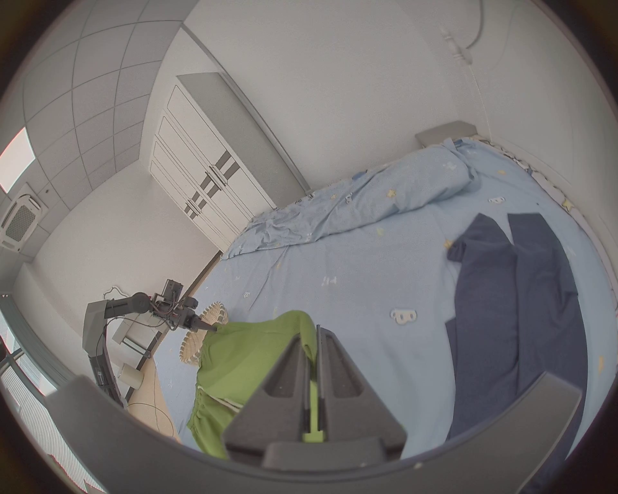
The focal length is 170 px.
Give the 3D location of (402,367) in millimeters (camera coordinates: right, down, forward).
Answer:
(159, 202, 218)

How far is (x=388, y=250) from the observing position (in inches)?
16.87

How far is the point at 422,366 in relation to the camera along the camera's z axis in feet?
0.66

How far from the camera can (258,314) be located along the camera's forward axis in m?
0.54

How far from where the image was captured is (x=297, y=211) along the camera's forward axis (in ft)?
3.15

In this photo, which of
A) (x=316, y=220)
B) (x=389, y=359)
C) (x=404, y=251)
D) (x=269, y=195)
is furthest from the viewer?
(x=269, y=195)

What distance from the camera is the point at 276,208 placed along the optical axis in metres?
1.41

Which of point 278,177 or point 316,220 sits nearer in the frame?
point 316,220

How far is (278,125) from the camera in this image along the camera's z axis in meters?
1.36

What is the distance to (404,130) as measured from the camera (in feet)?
3.39

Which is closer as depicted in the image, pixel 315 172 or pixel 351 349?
pixel 351 349

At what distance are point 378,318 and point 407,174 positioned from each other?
1.620 ft

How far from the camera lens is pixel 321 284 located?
48.2 cm

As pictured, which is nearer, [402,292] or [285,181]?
[402,292]

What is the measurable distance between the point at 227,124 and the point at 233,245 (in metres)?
1.02

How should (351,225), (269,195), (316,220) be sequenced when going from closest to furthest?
(351,225) < (316,220) < (269,195)

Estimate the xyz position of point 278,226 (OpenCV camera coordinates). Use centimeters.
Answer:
(-15.7, -11.0, 87.8)

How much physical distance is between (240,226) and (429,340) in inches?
74.96

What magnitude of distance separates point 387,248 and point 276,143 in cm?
156.8

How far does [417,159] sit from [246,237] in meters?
1.09

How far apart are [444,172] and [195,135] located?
1757mm

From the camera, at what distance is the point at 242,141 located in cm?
123.0

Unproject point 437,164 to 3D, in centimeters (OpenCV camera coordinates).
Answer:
(44.6, -28.2, 44.4)
